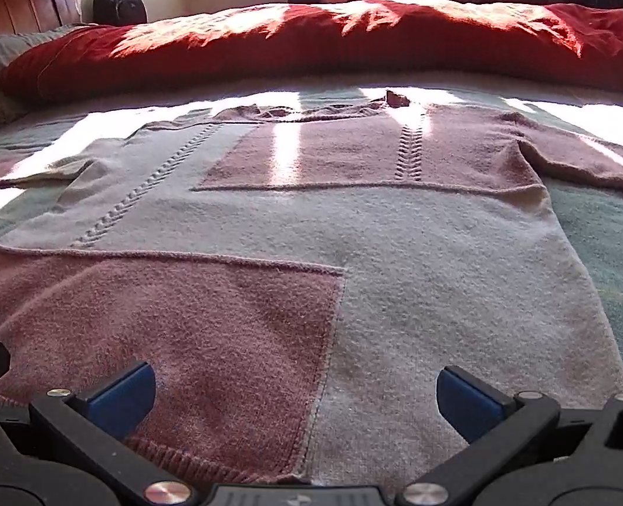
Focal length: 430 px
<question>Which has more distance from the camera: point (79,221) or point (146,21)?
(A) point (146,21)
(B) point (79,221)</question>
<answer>A</answer>
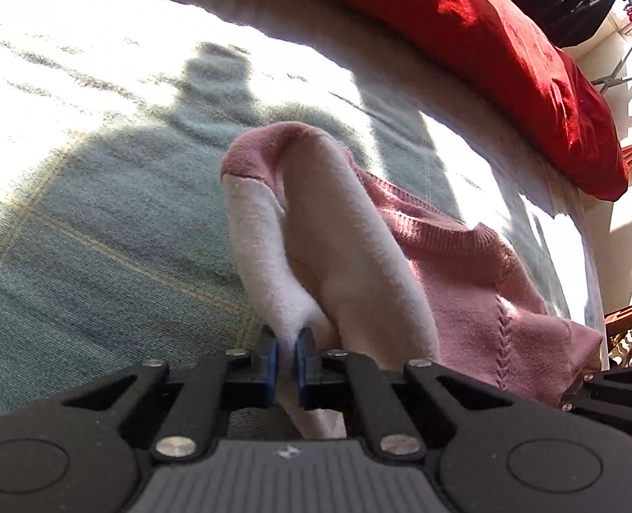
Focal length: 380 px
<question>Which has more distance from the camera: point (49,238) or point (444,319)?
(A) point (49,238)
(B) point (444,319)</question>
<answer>B</answer>
